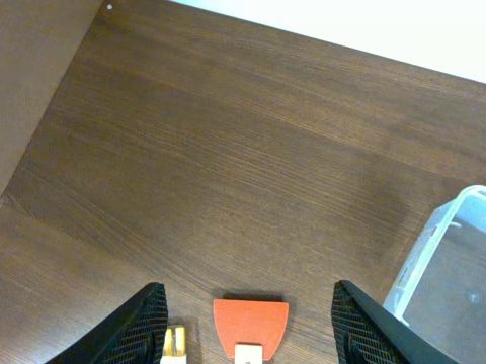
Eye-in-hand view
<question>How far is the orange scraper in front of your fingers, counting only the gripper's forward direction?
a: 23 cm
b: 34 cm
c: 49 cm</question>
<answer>a: 23 cm</answer>
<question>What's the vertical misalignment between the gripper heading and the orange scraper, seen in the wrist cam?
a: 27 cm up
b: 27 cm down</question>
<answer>b: 27 cm down</answer>
